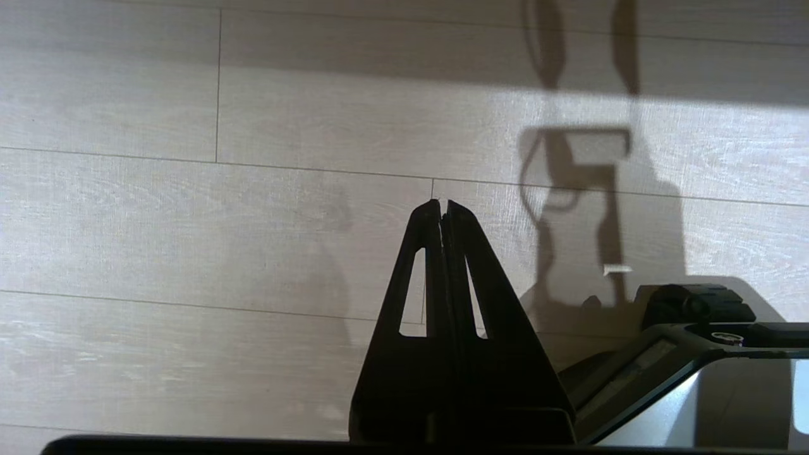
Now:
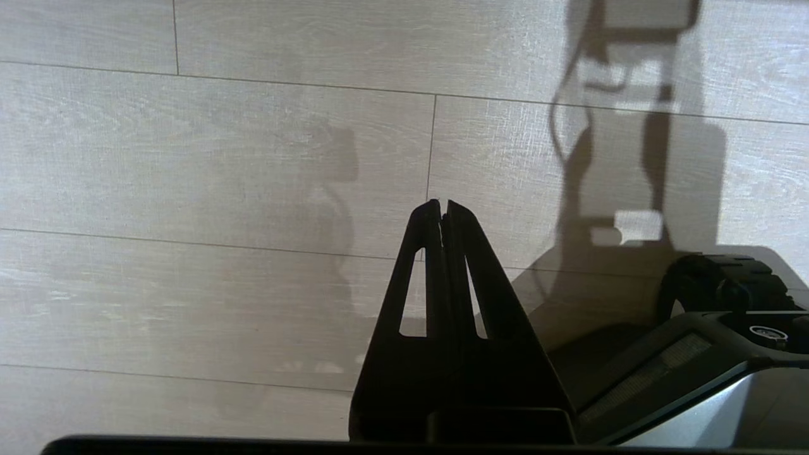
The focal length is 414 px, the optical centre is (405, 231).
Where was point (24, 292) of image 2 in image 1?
[56, 353]
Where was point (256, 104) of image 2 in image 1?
[280, 186]
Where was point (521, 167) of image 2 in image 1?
[508, 239]
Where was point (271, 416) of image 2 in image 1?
out of view
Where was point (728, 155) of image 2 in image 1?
[687, 228]
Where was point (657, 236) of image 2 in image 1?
[632, 299]
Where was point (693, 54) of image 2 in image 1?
[647, 145]
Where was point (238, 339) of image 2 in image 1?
[250, 399]
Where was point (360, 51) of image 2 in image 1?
[369, 144]
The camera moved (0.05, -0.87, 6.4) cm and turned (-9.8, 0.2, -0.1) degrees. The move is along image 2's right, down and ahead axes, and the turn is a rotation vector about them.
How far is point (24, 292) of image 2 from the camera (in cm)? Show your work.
Match in image 1: (56, 353)
Lens distortion: small
Without the rotation = (56, 353) rotated by (9.8, -0.2, 0.1) degrees = (65, 279)
Parallax in x = 65 - 24 = 41 px
Pixels from centre = 65 - 405 = -340 px
Depth = (focal length * move right - pixels from centre * move ahead) / parallax = (414 * 0.05 - (-340) * 6.4) / 41 = (20.7 - (-2176)) / 41 = 2196.7 / 41 = 53.6 cm
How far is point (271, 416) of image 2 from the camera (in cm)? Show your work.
Match in image 1: out of view, so can't triangulate
Estimated depth ~ 58.6 cm
